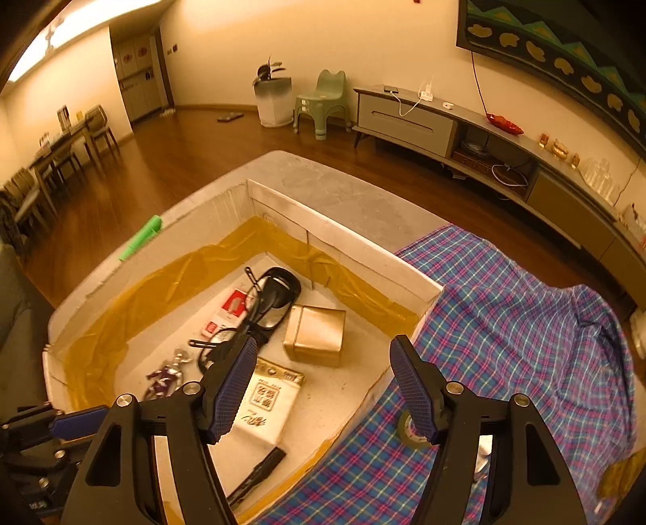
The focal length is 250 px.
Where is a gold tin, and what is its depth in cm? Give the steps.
Pixel: (315, 330)
Endpoints: (286, 332), (342, 339)
Size in pixels = sqrt((342 - 286)^2 + (339 - 332)^2) = 56 px
Physical size: about 5.1 cm
Depth = focal length * physical size / size in pixels = 250 * 5.1 / 56 = 22.8 cm
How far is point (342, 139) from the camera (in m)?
1.674
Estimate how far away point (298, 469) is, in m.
0.162
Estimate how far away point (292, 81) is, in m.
1.746
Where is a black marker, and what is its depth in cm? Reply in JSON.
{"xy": [265, 467], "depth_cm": 17.2}
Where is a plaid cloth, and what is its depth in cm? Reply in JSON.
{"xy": [501, 332], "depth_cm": 24.9}
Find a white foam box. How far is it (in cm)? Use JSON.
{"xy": [335, 398], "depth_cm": 22.4}
